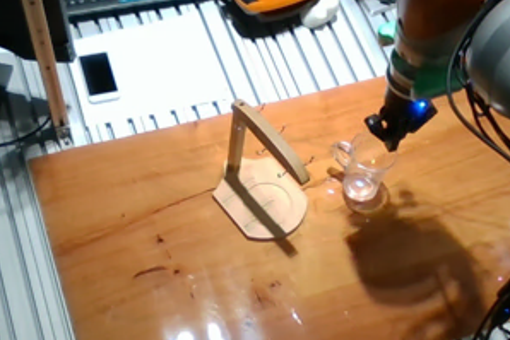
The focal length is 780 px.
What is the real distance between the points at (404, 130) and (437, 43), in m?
0.255
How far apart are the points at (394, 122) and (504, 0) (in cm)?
39.0
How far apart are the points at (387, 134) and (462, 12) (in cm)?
32.5
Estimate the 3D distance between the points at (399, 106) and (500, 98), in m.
0.342
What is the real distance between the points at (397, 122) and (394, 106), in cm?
4.2
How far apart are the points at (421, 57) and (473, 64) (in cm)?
19.5
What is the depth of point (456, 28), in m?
1.036
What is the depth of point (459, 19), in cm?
102.0
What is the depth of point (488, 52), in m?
0.887
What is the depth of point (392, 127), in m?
1.291
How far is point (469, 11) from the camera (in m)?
1.008
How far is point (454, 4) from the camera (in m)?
0.995
